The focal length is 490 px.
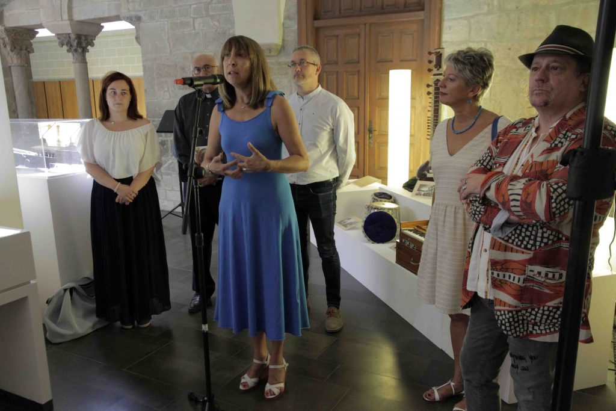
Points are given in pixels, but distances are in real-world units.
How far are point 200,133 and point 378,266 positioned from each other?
6.79ft

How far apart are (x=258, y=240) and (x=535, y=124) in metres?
1.26

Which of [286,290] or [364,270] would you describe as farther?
[364,270]

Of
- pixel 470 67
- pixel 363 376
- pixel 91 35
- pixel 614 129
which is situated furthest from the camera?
pixel 91 35

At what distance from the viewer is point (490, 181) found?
54.1 inches

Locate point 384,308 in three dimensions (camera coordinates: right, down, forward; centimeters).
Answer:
(55, 74, 352)

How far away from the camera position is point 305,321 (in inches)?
95.1

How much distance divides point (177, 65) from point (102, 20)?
1907mm

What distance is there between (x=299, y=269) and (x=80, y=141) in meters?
1.71

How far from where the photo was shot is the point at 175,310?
3508 mm

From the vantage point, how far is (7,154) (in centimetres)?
258

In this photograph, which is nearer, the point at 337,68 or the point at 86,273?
the point at 86,273

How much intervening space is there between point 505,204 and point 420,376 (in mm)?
1593

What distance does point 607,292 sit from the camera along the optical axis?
2357 millimetres

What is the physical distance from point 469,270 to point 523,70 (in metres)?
4.09

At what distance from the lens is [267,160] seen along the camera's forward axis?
207 centimetres

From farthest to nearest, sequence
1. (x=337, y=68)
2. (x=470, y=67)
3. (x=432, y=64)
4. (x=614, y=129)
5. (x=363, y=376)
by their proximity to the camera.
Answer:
(x=337, y=68)
(x=432, y=64)
(x=363, y=376)
(x=470, y=67)
(x=614, y=129)

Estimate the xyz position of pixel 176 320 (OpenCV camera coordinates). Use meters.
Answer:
(-0.90, 0.79, 3.34)

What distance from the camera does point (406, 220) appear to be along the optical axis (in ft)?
13.9

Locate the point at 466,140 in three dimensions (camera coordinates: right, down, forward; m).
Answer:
(0.66, -0.27, 2.04)

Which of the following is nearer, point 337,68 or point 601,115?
point 601,115

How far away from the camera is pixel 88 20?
7.64m

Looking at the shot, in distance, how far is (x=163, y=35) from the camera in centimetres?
686
